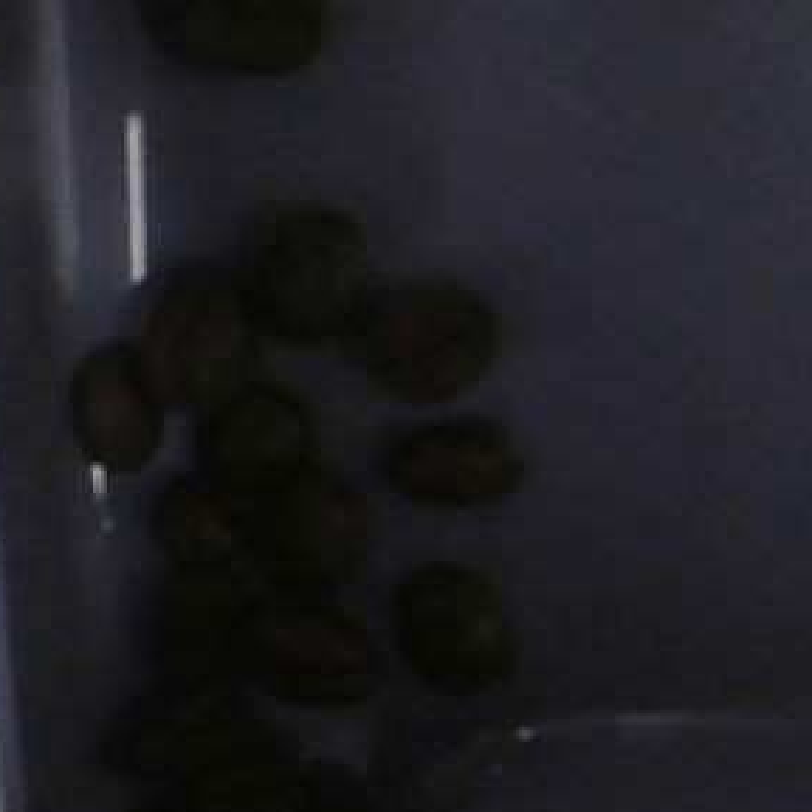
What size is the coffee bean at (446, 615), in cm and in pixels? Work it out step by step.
True span ≈ 1.1 cm
Edge pixels: (428, 567), (474, 688)
Apparent span = √((474 − 428)² + (688 − 567)²) = 129 px
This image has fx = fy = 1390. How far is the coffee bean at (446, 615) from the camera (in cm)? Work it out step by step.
Distance from the camera = focal length × true span / apparent span = 1390 × 1.1 / 129 = 11.9 cm
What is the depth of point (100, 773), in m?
0.118
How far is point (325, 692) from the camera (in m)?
0.112
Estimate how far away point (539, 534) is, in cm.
11.3
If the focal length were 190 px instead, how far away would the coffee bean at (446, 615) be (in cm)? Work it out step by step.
Distance from the camera = focal length × true span / apparent span = 190 × 1.1 / 129 = 1.6 cm
